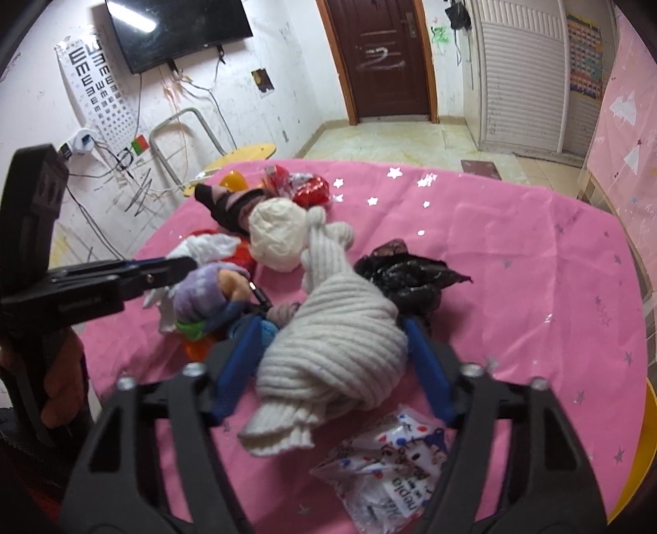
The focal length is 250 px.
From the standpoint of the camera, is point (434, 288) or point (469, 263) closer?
point (434, 288)

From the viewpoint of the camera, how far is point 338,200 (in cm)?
24.1

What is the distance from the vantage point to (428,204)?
0.209 m

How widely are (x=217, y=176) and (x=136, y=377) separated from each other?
1.060 feet

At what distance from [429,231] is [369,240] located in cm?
4.9

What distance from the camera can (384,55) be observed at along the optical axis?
1.702 meters

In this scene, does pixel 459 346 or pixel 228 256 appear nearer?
pixel 459 346

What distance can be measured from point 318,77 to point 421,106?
102.9 cm

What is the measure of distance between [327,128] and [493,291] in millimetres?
2655

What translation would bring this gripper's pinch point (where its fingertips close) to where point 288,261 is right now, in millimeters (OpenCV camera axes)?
(-33, -35, 54)

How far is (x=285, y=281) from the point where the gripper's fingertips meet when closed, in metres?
0.075

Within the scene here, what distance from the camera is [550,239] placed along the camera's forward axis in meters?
0.150

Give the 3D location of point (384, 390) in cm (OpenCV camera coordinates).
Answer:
(2.1, 5.4, 9.3)

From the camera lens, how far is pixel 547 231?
0.155 meters

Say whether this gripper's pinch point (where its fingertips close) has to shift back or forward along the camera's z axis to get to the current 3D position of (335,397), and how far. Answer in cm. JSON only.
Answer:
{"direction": "back", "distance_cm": 4.3}

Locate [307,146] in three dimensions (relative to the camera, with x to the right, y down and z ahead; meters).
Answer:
(-0.227, -1.011, 2.110)

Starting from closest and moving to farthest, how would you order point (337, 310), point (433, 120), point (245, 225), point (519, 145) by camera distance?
point (337, 310) < point (245, 225) < point (519, 145) < point (433, 120)

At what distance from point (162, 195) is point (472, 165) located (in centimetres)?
182.7

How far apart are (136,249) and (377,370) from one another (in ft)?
3.579

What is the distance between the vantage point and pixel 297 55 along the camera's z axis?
5.716 feet

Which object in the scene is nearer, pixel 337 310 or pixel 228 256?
pixel 337 310

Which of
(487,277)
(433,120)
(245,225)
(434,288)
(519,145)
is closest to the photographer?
(434,288)

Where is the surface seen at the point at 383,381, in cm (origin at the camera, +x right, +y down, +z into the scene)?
(2.0, 4.8, 9.0)

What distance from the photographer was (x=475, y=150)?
5.180 ft

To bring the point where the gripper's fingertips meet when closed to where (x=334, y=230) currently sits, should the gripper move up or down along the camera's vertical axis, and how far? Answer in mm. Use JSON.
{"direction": "up", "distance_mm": 53}

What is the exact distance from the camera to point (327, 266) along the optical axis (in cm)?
12.5

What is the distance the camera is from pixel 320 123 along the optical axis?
2323 millimetres
